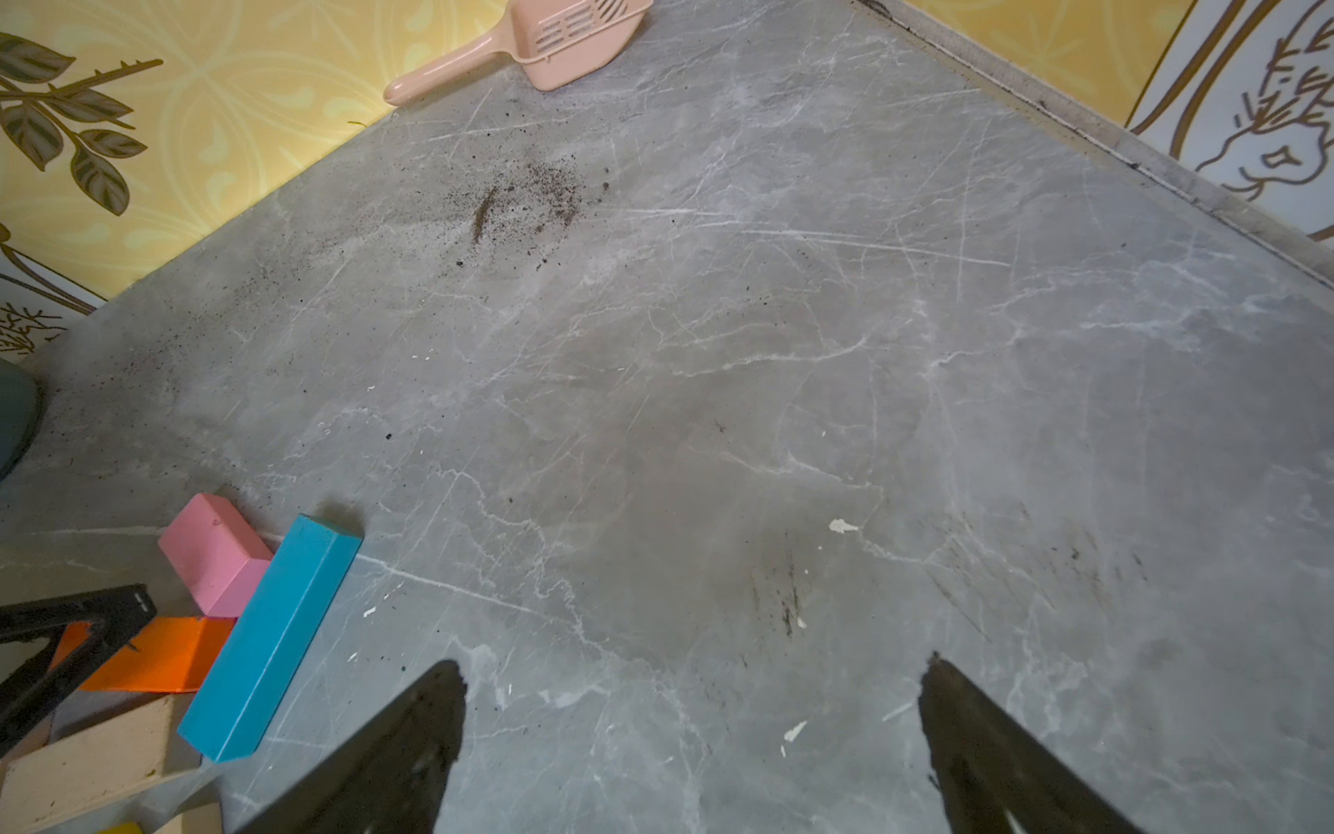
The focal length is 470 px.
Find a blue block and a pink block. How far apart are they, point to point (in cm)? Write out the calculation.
Blue block: pixel (233, 707), depth ≈ 19.6 cm
Pink block: pixel (215, 551), depth ≈ 22.7 cm
Gap across the image ≈ 6.6 cm
Depth gap = 22.7 - 19.6 = 3.1 cm
Total distance = √(gap across the image² + depth gap²) = √(6.6² + 3.1²) = 7.3 cm
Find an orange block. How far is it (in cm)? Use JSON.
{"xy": [169, 655], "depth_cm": 21.3}
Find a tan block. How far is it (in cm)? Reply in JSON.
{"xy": [127, 754], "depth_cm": 20.2}
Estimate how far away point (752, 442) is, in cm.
20.0
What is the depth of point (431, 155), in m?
0.34
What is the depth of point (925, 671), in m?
0.16
